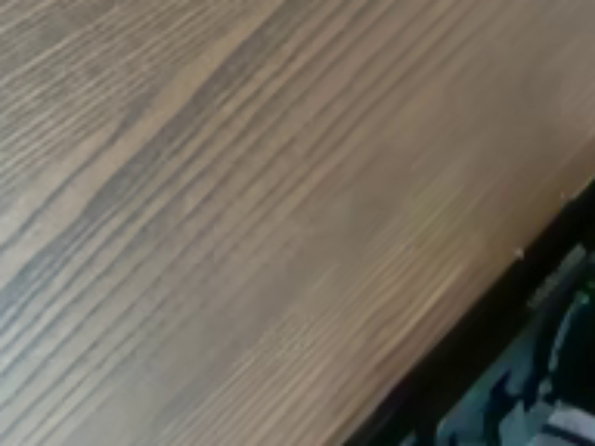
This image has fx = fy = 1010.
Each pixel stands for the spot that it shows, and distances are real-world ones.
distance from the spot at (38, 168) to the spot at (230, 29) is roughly 0.080 metres
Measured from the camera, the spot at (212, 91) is 0.323 metres away.
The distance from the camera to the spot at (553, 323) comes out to 0.478 metres.
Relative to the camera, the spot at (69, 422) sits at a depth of 0.325 metres.
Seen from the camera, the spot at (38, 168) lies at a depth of 0.281 metres.
